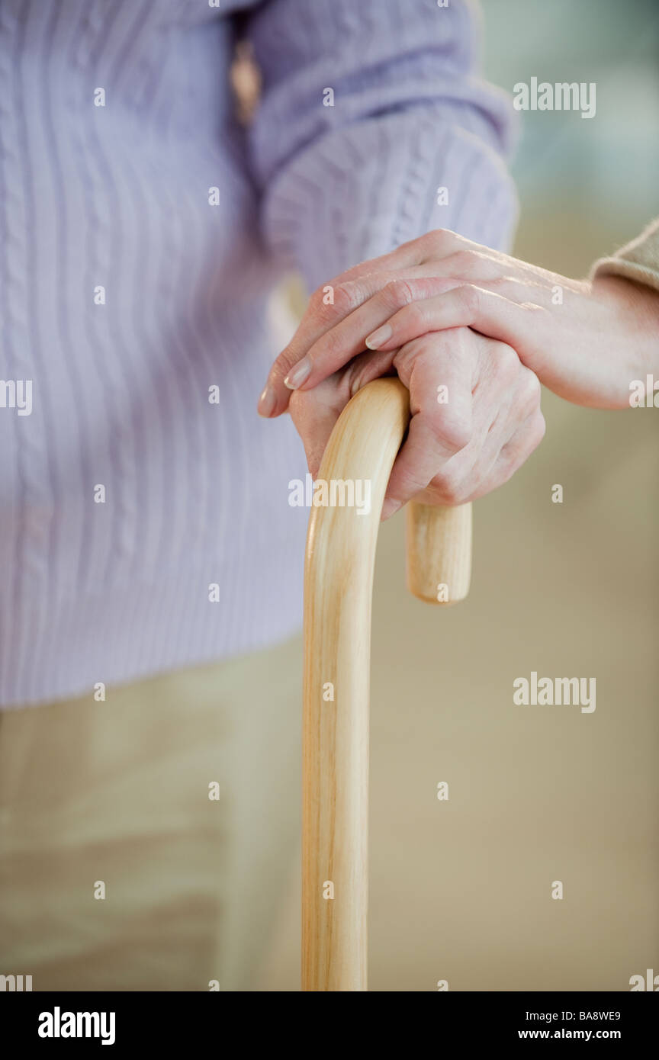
width of the wooden cane in scene = 21 millimeters.
